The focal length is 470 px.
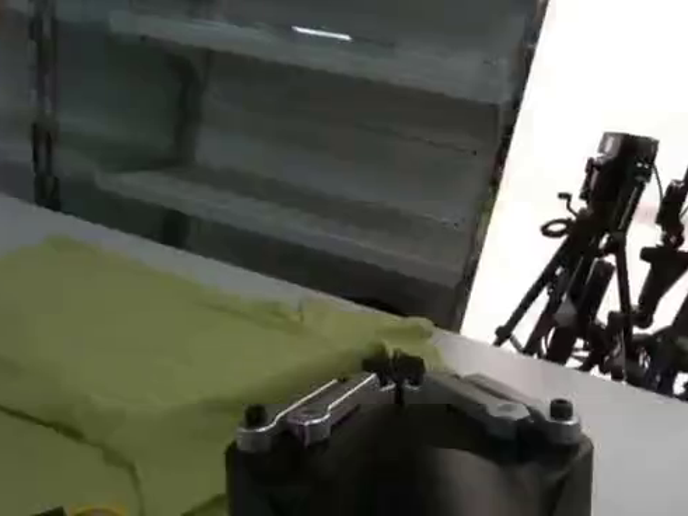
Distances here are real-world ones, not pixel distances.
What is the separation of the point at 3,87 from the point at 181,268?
62.89 inches

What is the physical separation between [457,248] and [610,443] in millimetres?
741

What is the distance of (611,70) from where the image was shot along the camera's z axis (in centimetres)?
119.3

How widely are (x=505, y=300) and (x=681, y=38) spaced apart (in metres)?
0.837

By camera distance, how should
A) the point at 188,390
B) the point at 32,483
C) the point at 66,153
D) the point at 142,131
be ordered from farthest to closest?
the point at 142,131 > the point at 66,153 > the point at 188,390 > the point at 32,483

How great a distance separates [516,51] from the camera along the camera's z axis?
1146mm

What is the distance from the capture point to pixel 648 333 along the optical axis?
95.9cm

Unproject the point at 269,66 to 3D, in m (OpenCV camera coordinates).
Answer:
(-0.206, -0.538, 1.337)

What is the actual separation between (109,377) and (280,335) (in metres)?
0.145

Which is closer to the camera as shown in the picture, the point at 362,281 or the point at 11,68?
the point at 362,281

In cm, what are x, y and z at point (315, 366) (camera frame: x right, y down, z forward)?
(-2.3, 9.2, 39.7)

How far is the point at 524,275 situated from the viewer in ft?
4.151

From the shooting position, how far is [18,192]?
1.717m

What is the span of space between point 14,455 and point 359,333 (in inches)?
11.14

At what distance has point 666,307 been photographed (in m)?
0.970

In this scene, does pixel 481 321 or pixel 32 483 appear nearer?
pixel 32 483

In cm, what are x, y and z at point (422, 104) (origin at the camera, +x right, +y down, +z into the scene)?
(20.8, -40.3, 121.6)

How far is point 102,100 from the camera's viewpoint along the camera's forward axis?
1153 mm

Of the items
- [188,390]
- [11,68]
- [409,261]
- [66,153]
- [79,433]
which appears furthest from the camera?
[11,68]

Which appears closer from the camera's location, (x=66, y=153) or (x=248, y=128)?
(x=66, y=153)

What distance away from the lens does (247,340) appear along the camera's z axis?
420 mm

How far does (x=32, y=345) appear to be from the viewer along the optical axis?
1.190 ft

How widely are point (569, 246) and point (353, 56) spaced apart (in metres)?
0.631
